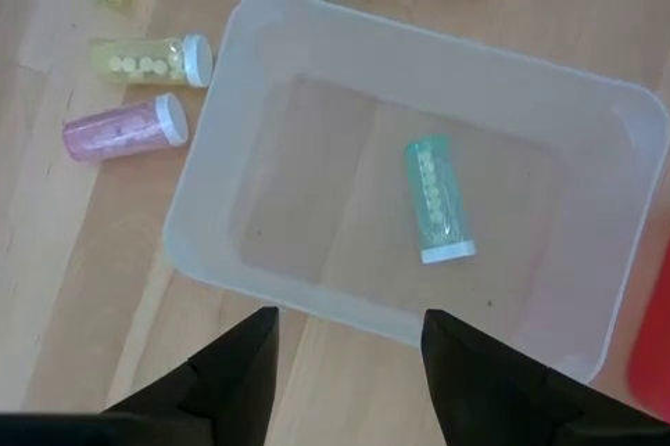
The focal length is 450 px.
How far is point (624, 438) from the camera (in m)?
0.045
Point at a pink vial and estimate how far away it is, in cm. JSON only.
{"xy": [124, 125], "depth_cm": 24.0}
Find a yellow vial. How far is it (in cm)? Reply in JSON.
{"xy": [149, 58], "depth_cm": 24.6}
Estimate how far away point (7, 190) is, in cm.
26.0
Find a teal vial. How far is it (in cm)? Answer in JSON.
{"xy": [439, 201], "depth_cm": 22.5}
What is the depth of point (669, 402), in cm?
20.6
